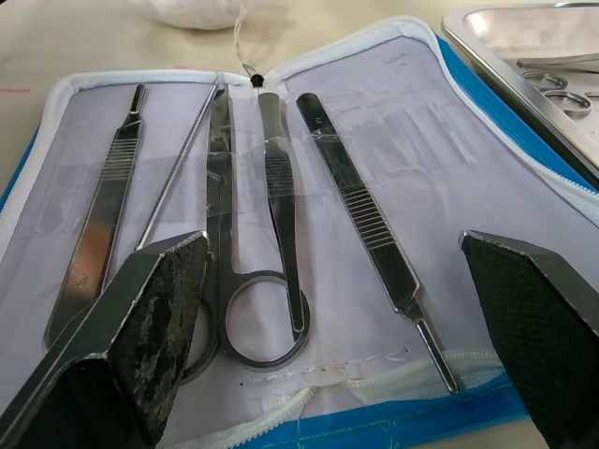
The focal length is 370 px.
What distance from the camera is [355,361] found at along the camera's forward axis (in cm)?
8.7

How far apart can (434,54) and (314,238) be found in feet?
0.363

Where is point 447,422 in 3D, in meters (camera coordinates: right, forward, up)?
(0.031, 0.076, -0.042)

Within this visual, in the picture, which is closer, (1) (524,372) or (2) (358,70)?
(1) (524,372)

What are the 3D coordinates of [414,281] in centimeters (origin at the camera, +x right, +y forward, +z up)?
(3.0, 9.6, -1.6)

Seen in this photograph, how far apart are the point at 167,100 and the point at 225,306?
100 millimetres

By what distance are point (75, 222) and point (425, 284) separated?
0.106 m

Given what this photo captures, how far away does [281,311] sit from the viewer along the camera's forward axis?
9.6 cm

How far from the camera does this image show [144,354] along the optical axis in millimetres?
62

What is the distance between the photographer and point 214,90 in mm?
156

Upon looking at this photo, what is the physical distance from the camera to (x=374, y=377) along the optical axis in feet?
0.275

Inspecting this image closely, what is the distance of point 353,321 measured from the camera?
94mm

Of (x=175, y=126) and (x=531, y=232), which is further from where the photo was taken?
(x=175, y=126)

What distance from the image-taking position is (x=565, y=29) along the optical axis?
205 millimetres

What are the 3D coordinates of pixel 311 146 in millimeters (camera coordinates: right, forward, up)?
(4, 134, 28)

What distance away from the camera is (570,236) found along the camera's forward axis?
9.9cm

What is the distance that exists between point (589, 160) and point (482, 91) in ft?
0.156

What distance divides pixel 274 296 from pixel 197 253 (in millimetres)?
24

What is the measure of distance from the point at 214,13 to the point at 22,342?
0.589ft

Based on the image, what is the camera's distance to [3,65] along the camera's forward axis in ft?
0.578

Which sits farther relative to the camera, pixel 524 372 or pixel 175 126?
pixel 175 126

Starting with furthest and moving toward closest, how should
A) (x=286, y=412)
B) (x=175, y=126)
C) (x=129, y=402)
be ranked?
(x=175, y=126)
(x=286, y=412)
(x=129, y=402)

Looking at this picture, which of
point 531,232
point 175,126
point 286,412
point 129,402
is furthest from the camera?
point 175,126
